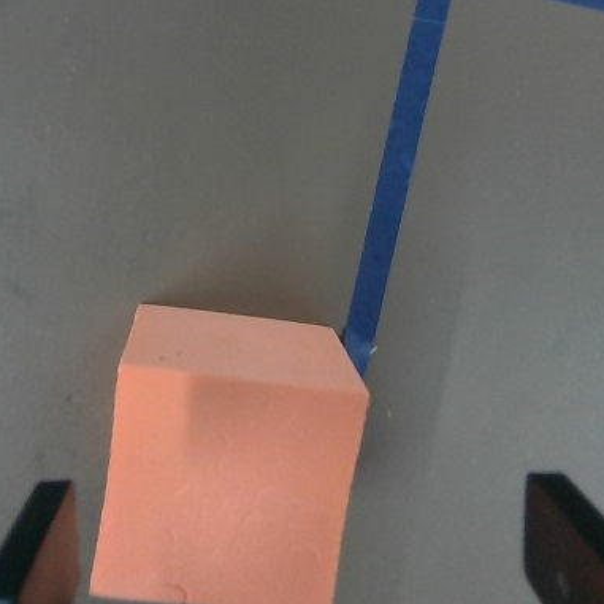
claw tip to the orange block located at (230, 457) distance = 2.1 centimeters
